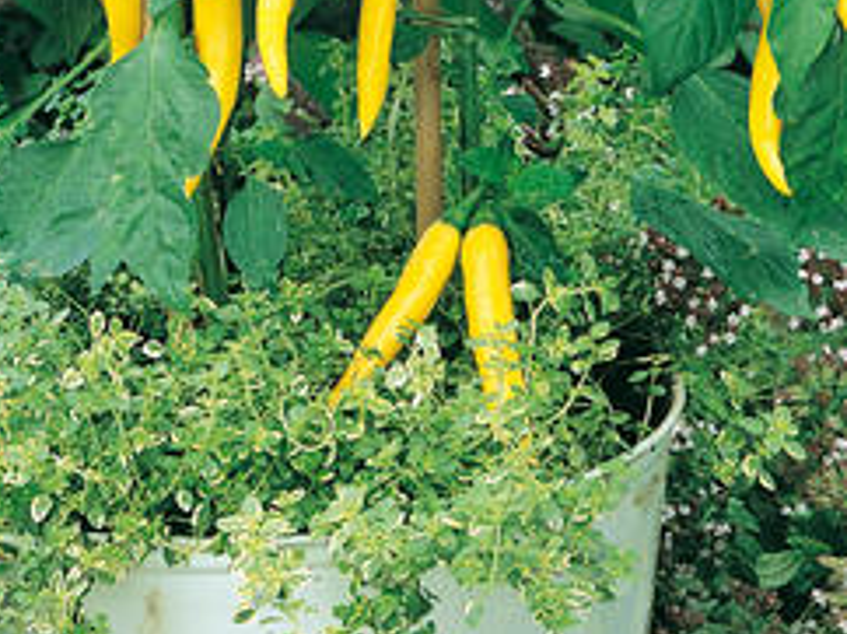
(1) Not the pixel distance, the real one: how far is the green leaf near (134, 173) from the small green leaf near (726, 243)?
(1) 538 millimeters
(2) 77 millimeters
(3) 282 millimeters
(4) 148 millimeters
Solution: (3)
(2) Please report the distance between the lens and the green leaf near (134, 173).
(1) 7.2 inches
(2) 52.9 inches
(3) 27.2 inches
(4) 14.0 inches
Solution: (2)
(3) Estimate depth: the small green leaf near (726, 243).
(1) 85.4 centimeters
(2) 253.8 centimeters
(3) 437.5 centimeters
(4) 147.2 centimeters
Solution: (4)
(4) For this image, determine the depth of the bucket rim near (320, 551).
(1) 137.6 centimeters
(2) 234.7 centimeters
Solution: (1)
